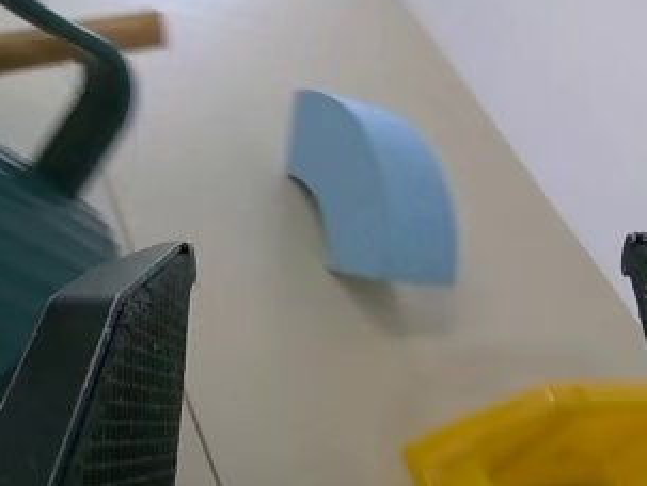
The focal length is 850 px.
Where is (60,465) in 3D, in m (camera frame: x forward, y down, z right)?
(0.061, 0.016, -0.019)

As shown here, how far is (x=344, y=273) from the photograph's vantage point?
468mm

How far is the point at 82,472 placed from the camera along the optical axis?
6.3 centimetres

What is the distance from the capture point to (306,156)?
48.1 cm

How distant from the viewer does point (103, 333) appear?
0.07 m

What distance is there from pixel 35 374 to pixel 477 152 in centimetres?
65.1

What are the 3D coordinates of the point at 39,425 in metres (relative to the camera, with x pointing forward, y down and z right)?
(0.064, 0.014, -0.021)

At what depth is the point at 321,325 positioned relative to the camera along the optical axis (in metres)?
0.43

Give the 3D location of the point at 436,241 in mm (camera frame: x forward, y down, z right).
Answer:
(448, -1, 60)

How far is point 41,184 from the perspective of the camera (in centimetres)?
16.4

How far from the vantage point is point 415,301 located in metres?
0.49

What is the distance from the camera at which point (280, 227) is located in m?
0.47

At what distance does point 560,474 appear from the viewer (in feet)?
1.41
